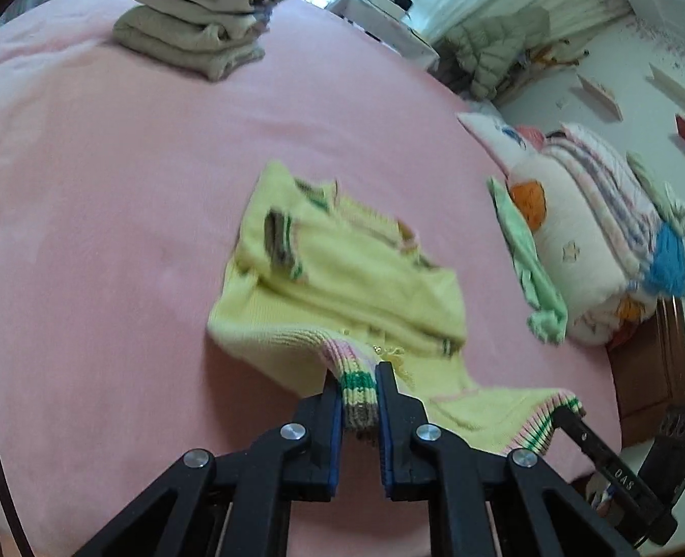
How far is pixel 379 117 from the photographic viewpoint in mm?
632

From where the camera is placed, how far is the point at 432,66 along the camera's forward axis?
150.3 cm

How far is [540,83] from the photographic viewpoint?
1.78m

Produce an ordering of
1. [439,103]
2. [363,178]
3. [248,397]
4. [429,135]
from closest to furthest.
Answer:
[248,397] → [363,178] → [429,135] → [439,103]

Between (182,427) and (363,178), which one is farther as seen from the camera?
(363,178)

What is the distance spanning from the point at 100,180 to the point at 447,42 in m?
2.31

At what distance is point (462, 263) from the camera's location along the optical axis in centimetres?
53.4

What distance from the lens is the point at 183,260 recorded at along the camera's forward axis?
0.760 feet

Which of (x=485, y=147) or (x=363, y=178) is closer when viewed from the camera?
(x=363, y=178)

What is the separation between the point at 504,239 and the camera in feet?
2.54

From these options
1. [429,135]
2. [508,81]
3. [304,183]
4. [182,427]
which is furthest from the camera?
[508,81]

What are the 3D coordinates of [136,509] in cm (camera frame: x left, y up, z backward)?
(4.5, -4.9, -4.2)

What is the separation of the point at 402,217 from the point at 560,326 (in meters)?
0.51

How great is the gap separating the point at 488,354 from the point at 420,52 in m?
1.76

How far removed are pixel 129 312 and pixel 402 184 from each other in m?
0.47

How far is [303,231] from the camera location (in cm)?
29.3

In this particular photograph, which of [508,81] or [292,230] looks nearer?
[292,230]

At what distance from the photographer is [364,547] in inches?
7.59

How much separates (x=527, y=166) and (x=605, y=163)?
1.029 ft

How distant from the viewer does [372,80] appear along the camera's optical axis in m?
0.75

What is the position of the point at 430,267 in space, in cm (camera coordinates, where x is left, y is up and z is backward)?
(-12.5, 1.6, -43.3)

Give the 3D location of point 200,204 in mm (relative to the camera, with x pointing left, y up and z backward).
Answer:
(134, 70, -267)

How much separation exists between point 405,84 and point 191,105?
874 mm
